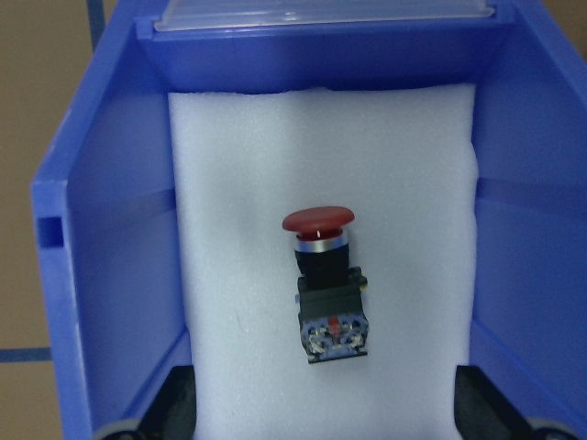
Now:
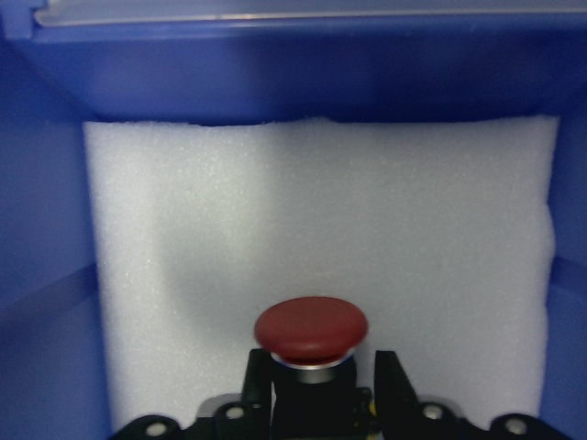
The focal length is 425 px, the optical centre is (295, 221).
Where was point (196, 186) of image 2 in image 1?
[241, 135]
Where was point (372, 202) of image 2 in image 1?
[356, 143]
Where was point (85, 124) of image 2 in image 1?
[170, 94]
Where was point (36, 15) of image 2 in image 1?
[154, 24]
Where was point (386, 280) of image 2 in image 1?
[367, 196]
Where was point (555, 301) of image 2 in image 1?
[479, 207]
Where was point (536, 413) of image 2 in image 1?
[472, 289]
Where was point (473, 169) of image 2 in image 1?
[422, 120]
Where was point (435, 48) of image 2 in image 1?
[389, 40]
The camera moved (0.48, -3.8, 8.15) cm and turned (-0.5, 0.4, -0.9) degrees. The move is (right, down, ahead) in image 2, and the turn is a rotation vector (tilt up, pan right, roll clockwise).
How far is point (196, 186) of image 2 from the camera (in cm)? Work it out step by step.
Same point in image 1: (241, 135)
Lens distortion: small
With the camera's turn undone = (241, 135) rotated by (0.5, -0.4, 0.9) degrees = (239, 130)
Shift in y = 130 − 186 = -56 px
Pixels from centre = 130 − 221 = -91 px
Depth = (focal length × move down − pixels from centre × move ahead) / shift = (425 × (-3.8) − (-91) × 8.15) / (-56) = (-1615 − (-741.65)) / (-56) = -873.35 / (-56) = 15.6 cm
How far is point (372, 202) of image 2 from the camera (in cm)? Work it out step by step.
Same point in image 1: (356, 143)
Lens distortion: small
With the camera's turn undone = (356, 143) rotated by (0.5, -0.4, 0.9) degrees = (354, 140)
Shift in y = 140 − 202 = -62 px
Pixels from centre = 140 − 221 = -81 px
Depth = (focal length × move down − pixels from centre × move ahead) / shift = (425 × (-3.8) − (-81) × 8.15) / (-62) = (-1615 − (-660.15)) / (-62) = -954.85 / (-62) = 15.4 cm
